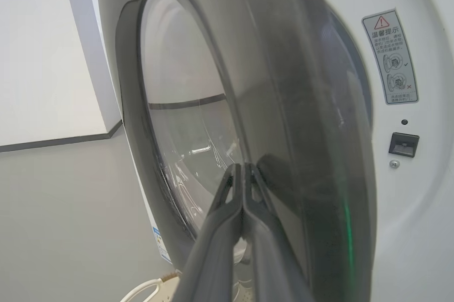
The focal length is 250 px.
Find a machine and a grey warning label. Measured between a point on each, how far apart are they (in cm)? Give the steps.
Machine: pixel (371, 85), depth ≈ 21.5 cm
Grey warning label: pixel (382, 26), depth ≈ 19.4 cm
Offset across the image ≈ 4.3 cm
Depth offset = 21.5 − 19.4 = 2.1 cm
Distance = √(offset across the image² + depth offset²) = √(4.3² + 2.1²) = 4.8 cm
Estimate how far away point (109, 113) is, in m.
1.67
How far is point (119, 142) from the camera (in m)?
1.53
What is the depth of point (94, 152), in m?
1.43
